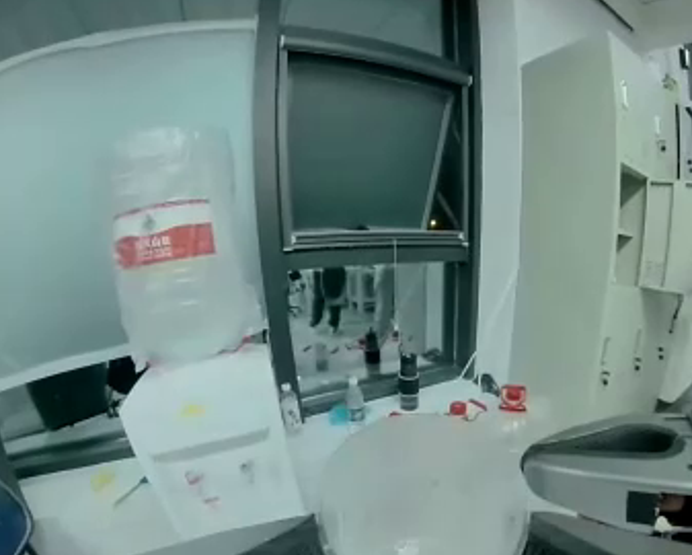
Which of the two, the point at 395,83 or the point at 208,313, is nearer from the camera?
the point at 208,313

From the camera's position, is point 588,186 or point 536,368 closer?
point 588,186

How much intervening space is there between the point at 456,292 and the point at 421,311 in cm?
34.9

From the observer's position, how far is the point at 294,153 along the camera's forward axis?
128.0 centimetres

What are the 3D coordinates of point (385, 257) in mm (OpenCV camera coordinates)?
(160, -84, 1313)

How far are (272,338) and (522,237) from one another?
1060mm

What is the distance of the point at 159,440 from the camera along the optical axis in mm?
508

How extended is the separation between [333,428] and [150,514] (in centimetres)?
73.2

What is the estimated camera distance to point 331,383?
1454mm

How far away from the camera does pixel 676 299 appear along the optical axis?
97.7 cm

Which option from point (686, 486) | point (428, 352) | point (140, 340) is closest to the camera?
point (686, 486)

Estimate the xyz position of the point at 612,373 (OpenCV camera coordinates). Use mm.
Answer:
(964, 300, 823)

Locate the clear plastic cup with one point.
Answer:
[424, 531]

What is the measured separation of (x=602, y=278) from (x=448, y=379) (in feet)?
3.033

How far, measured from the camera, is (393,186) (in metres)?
1.429

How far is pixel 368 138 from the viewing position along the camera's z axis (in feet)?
4.495

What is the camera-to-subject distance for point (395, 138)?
140.5cm

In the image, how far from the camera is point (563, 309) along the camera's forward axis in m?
0.938
